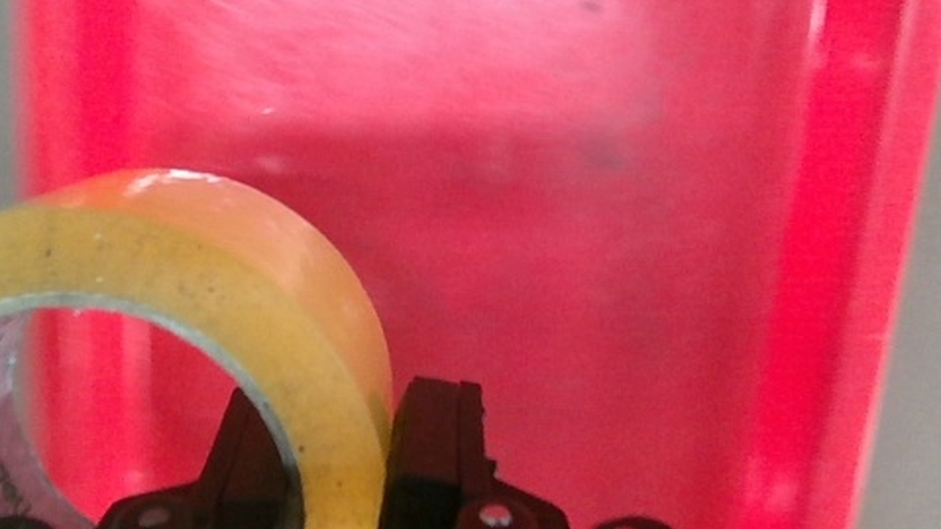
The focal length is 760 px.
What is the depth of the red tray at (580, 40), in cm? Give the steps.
Real size ≈ 26.5 cm
Edges: (21, 54), (910, 224)
Size in the image = √((910 - 21)² + (224 - 54)²) = 905 px
Depth = focal length × real size / size in the image = 760 × 26.5 / 905 = 22.3 cm
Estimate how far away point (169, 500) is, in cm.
10.0
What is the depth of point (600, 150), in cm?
24.5
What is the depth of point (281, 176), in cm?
24.6
